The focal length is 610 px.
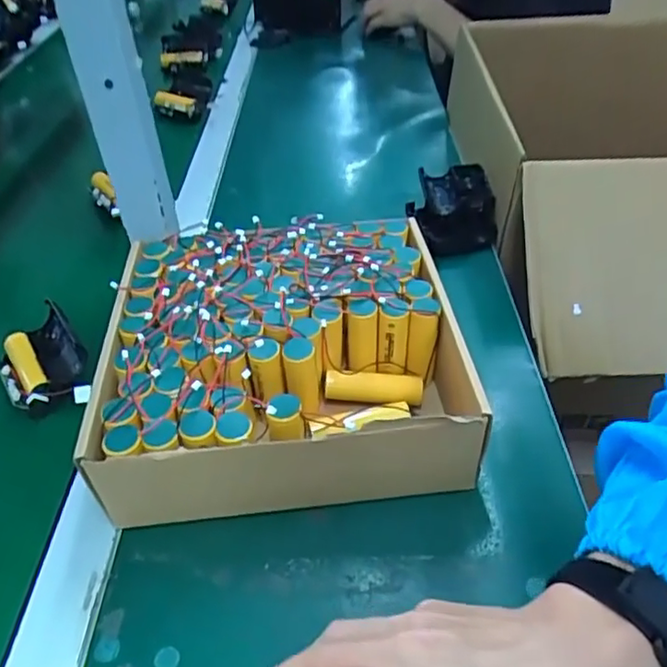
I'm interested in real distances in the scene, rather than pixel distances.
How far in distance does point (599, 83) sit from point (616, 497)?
901 mm

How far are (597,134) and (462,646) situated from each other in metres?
1.105

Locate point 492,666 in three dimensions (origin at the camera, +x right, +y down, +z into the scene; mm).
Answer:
(62, 131, 241)

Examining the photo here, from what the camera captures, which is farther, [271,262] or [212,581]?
[271,262]

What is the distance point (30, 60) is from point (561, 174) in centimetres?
117.7

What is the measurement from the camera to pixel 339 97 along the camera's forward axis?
1.019 metres

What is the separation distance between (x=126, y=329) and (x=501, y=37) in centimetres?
67.4

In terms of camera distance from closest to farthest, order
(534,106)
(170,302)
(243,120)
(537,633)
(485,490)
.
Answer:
1. (537,633)
2. (485,490)
3. (170,302)
4. (534,106)
5. (243,120)

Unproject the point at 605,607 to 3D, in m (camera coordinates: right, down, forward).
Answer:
(0.116, 0.117, 0.262)

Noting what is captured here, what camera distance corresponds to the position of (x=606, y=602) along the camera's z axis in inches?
10.34

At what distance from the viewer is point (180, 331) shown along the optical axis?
41.5 centimetres

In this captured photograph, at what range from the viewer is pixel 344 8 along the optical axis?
139.8 cm

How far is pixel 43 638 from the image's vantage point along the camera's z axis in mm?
343

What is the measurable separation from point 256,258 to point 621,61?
2.604 feet

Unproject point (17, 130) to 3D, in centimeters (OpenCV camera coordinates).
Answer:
(-71.3, -45.8, 138.2)

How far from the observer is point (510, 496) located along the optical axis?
1.293 feet

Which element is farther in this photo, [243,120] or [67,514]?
[243,120]

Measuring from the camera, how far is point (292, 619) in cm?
34.9

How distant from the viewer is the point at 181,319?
1.384ft

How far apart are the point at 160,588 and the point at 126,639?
0.032m

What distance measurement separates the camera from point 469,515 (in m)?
0.393

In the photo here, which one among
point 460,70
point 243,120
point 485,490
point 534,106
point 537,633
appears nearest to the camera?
point 537,633

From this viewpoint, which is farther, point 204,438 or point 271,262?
point 271,262
